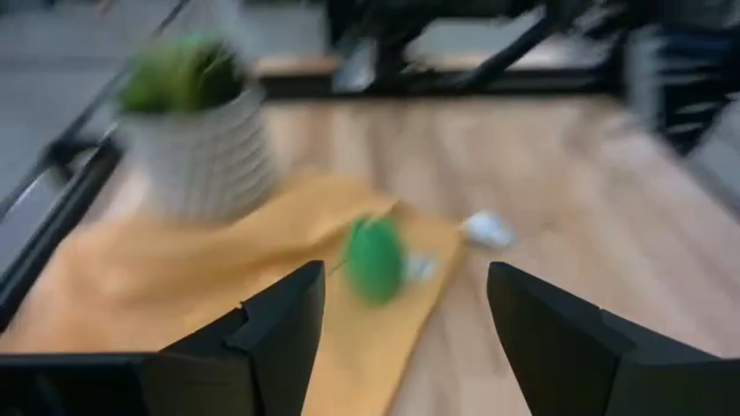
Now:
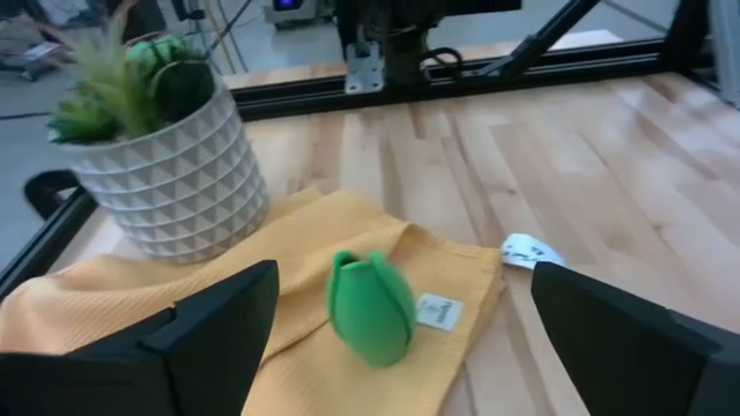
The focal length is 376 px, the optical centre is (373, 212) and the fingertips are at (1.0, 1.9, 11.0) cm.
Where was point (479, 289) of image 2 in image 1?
[448, 253]
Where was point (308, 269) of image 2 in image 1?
[316, 233]
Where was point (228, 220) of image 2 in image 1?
[245, 191]
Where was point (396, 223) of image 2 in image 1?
[386, 200]
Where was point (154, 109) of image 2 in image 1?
[199, 97]
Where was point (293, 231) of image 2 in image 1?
[302, 204]
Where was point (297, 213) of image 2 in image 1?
[303, 189]
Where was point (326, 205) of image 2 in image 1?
[329, 184]
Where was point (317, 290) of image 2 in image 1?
[322, 249]
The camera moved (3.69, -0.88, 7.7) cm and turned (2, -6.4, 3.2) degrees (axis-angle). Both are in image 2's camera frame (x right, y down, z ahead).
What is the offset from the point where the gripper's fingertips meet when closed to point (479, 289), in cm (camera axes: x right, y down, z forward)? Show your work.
Match in image 1: (448, 253)
Lens distortion: small
Without the rotation = (448, 253) rotated by (-2, 6.4, -3.2) degrees = (496, 262)
Disparity in y = 262 - 289 = -27 px
Pixels from centre = 262 - 212 = 50 px
Depth = (focal length × move down - pixels from centre × move ahead) / disparity = (376 × (-0.88) - 50 × 7.7) / (-27) = (-330.88 - 385) / (-27) = -715.88 / (-27) = 26.5 cm
Right of the camera = (x - centre x) × depth / focal length = (479 - 373) × 26.5 / 376 = 7.5 cm
Down from the camera = (y - centre y) × depth / focal length = (289 - 212) × 26.5 / 376 = 5.4 cm
Offset = (right, down, depth) - fingertips = (7.5, 5.4, 26.5) - (1.0, 1.9, 11.0) = (6.5, 3.5, 15.5) cm
If I closed now, would that point be between the fingertips? no
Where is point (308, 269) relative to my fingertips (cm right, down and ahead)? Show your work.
Match in image 1: (316, 233)
Lens distortion: small
Without the rotation = (316, 233) rotated by (-2, 6.4, -3.2) degrees = (360, 248)
Disparity in x = 360 - 308 = 52 px
Pixels from centre = 360 - 373 = -13 px
Depth = (focal length × move right - pixels from centre × move ahead) / disparity = (376 × 3.69 - (-13) × 7.7) / 52 = (1387.44 - (-100.1)) / 52 = 1487.54 / 52 = 28.6 cm
Right of the camera = (x - centre x) × depth / focal length = (308 - 373) × 28.6 / 376 = -4.9 cm
Down from the camera = (y - centre y) × depth / focal length = (269 - 212) × 28.6 / 376 = 4.3 cm
Offset = (right, down, depth) - fingertips = (-4.9, 4.3, 28.6) - (1.0, 1.9, 11.0) = (-5.9, 2.4, 17.6) cm
If I closed now, would that point be between the fingertips? no
